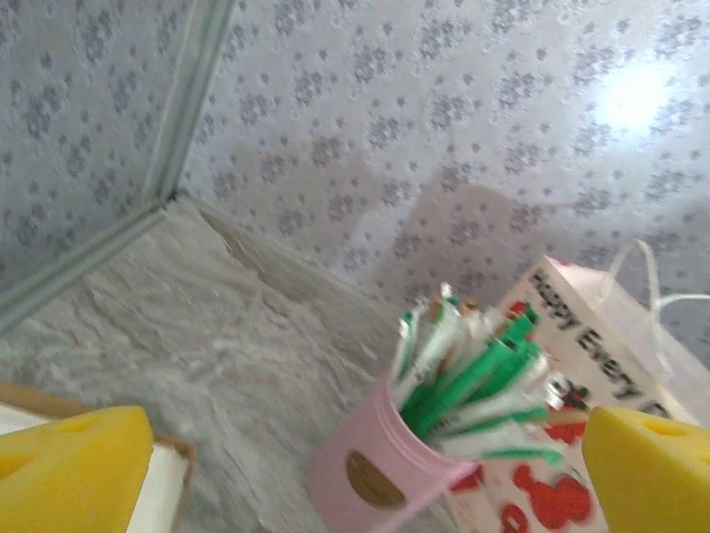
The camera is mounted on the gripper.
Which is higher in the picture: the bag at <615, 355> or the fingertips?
The bag at <615, 355> is higher in the picture.
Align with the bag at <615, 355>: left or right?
That's right.
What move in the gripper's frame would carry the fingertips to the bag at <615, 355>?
You'd move 0.199 m right, 0.140 m down and 0.214 m forward.
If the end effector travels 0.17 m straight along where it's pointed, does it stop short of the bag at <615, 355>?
yes
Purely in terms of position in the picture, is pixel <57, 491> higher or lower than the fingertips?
Pixel <57, 491> is lower in the picture.
